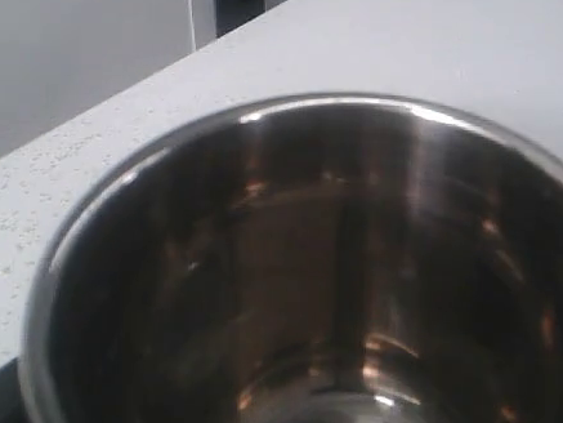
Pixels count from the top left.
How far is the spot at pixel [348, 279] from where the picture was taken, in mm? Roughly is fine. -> approximately 126 millimetres
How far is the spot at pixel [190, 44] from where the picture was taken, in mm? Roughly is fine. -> approximately 1102 millimetres
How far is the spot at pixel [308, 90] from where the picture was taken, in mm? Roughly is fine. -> approximately 485 millimetres
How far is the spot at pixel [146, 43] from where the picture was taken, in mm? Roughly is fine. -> approximately 1028 millimetres
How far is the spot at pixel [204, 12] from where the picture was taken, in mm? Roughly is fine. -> approximately 1088 millimetres
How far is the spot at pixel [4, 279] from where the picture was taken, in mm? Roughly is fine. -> approximately 359 millimetres
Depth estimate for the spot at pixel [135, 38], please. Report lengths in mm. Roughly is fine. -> approximately 1009 millimetres
